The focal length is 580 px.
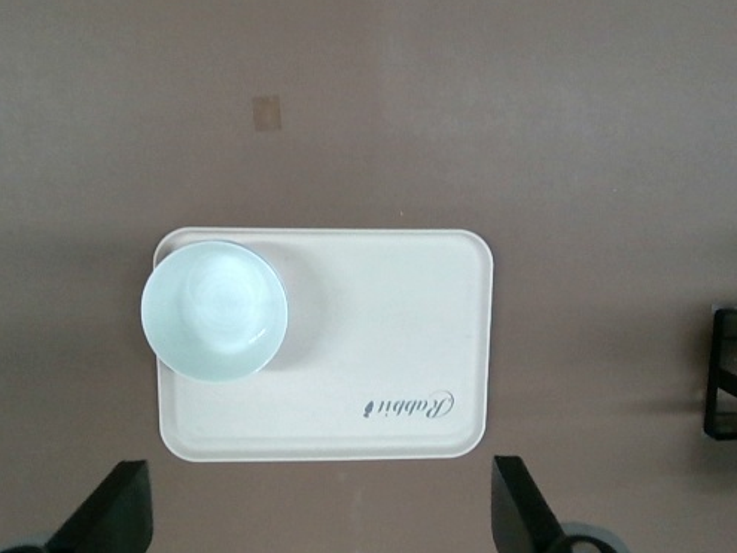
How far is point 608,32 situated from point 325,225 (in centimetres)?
30.9

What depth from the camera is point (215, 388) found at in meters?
0.542

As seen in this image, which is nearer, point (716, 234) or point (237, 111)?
point (237, 111)

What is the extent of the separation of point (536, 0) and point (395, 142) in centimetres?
17.6

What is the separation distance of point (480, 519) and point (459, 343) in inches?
7.28

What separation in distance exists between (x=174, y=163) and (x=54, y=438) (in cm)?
28.4

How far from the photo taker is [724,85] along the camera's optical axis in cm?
52.6

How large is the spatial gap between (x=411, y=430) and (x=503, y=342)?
4.83 inches

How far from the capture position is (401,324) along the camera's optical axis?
544 millimetres

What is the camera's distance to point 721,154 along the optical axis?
53.7 centimetres

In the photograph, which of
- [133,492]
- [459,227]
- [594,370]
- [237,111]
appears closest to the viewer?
[133,492]

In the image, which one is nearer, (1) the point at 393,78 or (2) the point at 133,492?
(2) the point at 133,492

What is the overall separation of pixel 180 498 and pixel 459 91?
0.463 metres

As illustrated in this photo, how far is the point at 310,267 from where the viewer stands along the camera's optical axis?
0.528 meters

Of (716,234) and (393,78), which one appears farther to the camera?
(716,234)

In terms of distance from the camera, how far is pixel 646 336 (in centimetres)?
56.6

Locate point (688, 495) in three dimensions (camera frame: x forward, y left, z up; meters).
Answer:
(0.600, -0.327, -0.223)

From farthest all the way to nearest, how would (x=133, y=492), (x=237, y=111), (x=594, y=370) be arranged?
(x=594, y=370) > (x=237, y=111) > (x=133, y=492)

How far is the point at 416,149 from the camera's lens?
517 mm

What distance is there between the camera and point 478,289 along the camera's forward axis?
1.781 ft

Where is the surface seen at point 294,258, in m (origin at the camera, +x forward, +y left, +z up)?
(0.526, 0.068, 0.017)

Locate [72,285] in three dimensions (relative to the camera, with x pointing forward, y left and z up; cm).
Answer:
(51.7, 26.8, -0.8)

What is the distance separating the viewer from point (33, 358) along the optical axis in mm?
526
